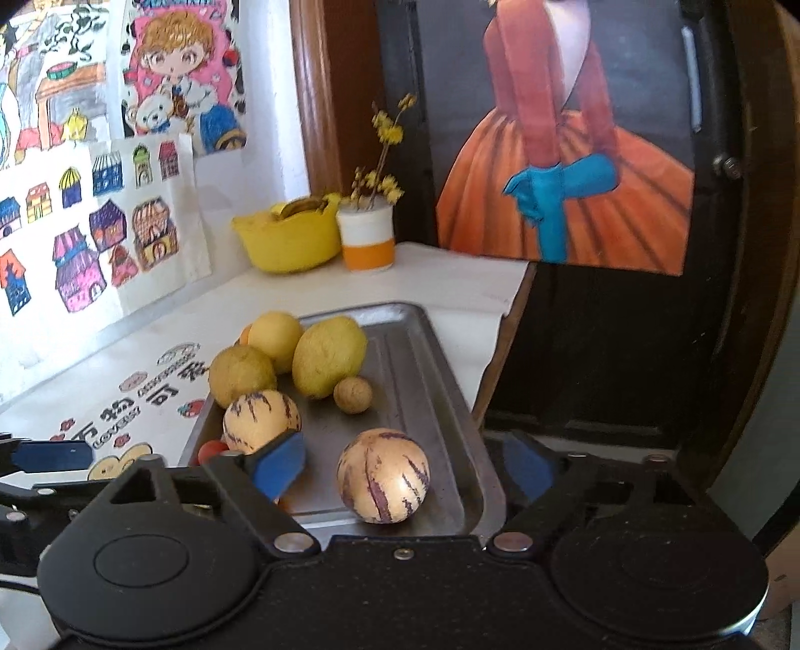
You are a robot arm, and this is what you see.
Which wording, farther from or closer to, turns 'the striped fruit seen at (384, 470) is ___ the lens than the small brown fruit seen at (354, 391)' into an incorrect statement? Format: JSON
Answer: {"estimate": "farther from"}
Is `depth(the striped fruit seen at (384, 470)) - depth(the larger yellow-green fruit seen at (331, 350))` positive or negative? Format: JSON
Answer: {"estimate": "negative"}
